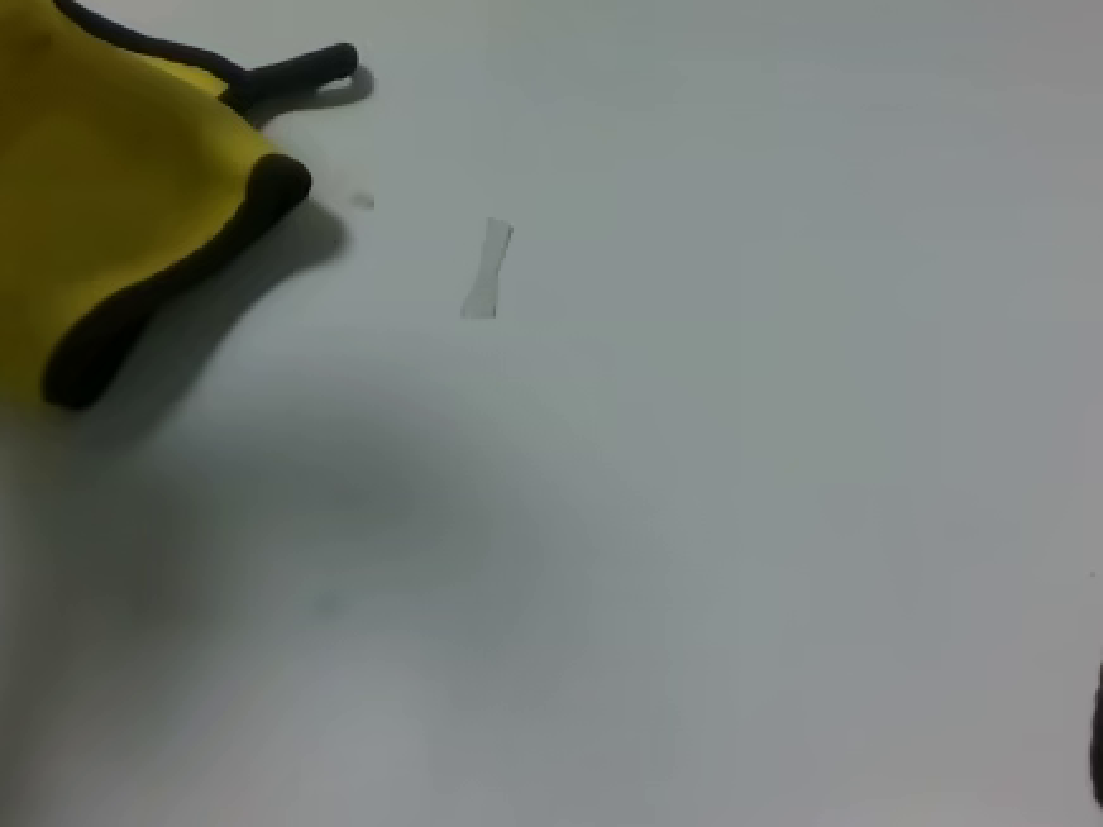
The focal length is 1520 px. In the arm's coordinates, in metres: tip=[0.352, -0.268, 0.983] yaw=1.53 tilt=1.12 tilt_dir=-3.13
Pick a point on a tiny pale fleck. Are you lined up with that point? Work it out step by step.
Tiny pale fleck: pixel (360, 203)
Going straight down, the gripper lands: below the image
Offset right in the image ≈ -0.062 m
Offset up in the image ≈ 0.301 m
Image right, in the arm's axes = (cos(yaw), sin(yaw)) = (cos(1.53), sin(1.53)) = (0.041, 0.999)
Image up, in the arm's axes = (-sin(yaw), cos(yaw)) = (-0.999, 0.041)
Move = offset right · image right + offset up · image up = -0.062 · (0.041, 0.999) + 0.301 · (-0.999, 0.041) = (-0.303, -0.050) m
Target = tip + move = (0.352, -0.268) + (-0.303, -0.050) = (0.049, -0.318) m
Length of the move = √((-0.303)² + (-0.050)²) = 0.307 m
Lined up (within 0.02 m)? 0.307 ≥ 0.02, so no
